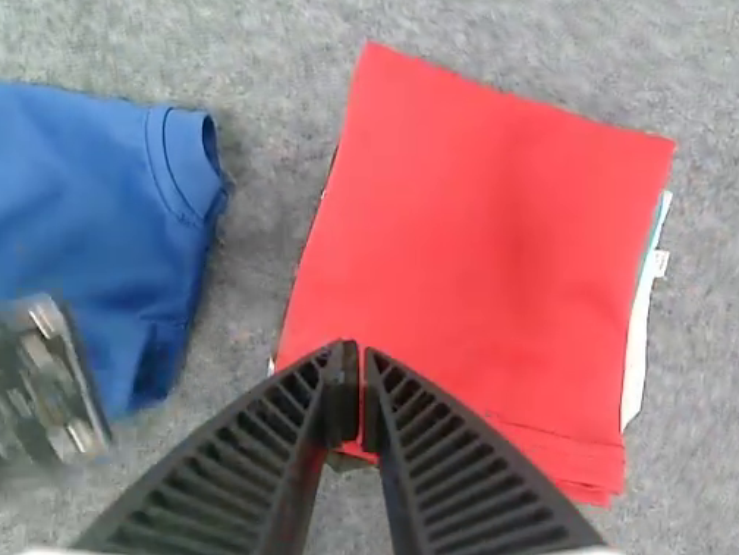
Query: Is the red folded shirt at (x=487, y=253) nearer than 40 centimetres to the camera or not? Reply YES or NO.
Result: YES
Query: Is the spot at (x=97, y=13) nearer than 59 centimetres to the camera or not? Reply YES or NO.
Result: YES
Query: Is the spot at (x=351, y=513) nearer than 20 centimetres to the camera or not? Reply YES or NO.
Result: NO
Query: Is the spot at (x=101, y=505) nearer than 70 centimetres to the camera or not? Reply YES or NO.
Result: YES
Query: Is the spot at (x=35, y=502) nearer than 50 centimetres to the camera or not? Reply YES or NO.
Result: YES
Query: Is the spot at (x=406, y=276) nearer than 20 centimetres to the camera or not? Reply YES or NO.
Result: NO
